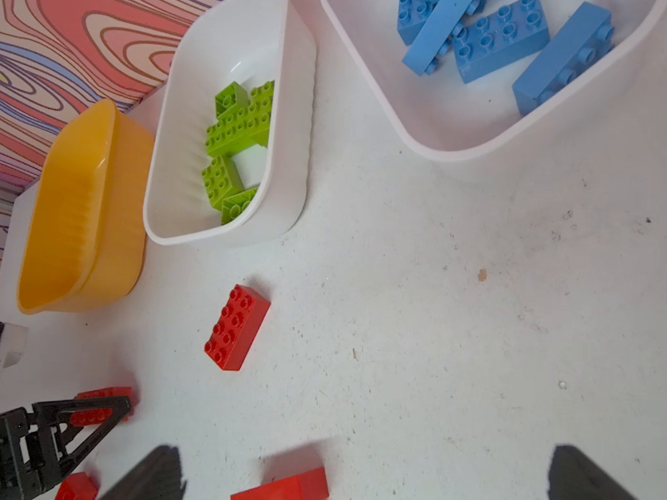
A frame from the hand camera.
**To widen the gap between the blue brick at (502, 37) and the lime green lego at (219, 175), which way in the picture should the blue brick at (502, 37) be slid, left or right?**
right

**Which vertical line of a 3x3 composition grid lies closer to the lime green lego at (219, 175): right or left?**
left

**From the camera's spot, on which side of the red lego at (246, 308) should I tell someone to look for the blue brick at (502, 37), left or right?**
right

